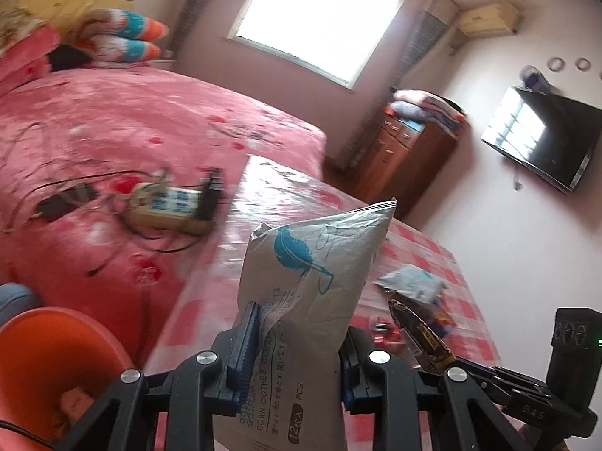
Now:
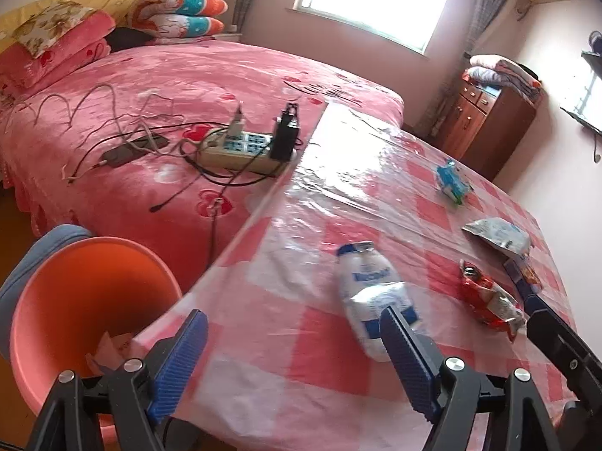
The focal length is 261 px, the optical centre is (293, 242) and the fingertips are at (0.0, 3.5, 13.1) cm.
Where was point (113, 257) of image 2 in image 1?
[58, 327]
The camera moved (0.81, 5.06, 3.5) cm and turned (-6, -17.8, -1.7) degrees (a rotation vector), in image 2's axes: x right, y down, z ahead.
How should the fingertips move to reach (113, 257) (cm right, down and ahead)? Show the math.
Same point in image 1: (58, 327)
Lens distortion: too large to triangulate
Depth by eye ≈ 25.2 cm
Right of the camera ≈ -20.9 cm
Down from the camera ≈ 1.7 cm
From the fingertips = (right, down, depth) - fingertips = (-20.9, 1.7, 25.2) - (0.0, 3.5, 13.1) = (-20.9, -1.8, 12.1) cm
Between the fingers? no
